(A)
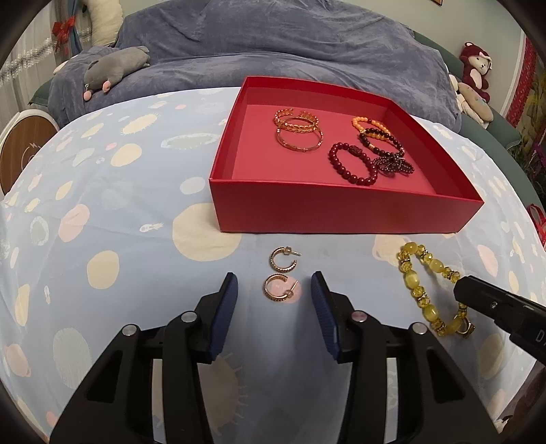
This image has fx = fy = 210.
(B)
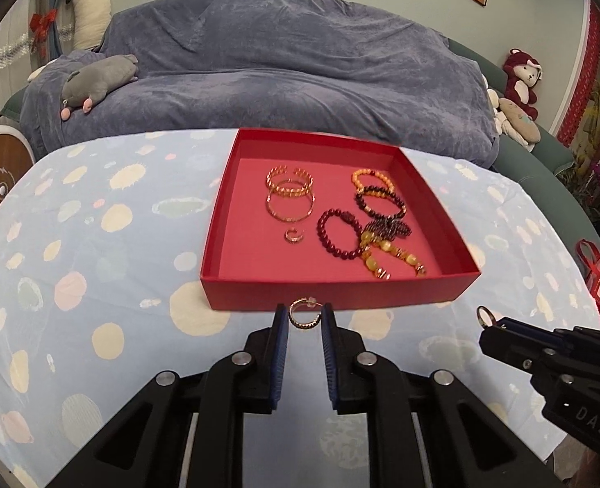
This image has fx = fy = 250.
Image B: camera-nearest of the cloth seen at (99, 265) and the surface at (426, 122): the cloth seen at (99, 265)
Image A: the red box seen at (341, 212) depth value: 5 inches
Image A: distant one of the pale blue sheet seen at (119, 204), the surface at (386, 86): the surface at (386, 86)
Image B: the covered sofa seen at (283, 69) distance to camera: 38 inches
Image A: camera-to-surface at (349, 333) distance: 3 inches
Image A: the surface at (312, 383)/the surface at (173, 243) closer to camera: the surface at (312, 383)
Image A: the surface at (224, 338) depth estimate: 3 inches
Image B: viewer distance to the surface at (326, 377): 7 inches
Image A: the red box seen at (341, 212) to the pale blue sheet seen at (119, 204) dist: 7 inches
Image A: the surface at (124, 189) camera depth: 7 inches
